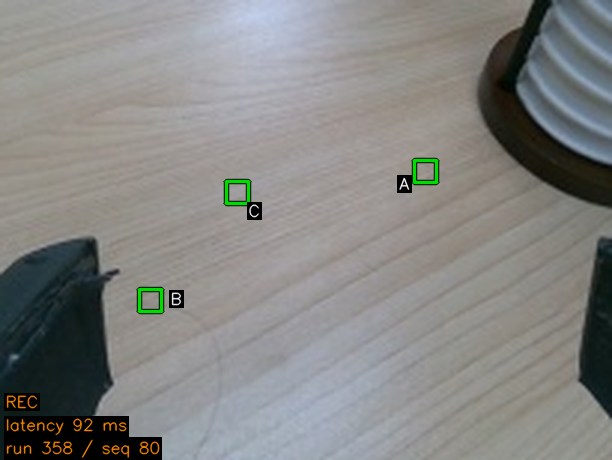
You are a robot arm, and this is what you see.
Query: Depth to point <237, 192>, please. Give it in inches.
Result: 9.4 inches
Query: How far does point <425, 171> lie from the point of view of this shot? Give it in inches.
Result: 10.1 inches
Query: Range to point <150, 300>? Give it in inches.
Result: 8.1 inches
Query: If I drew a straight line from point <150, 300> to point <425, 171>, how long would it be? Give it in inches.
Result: 4.6 inches
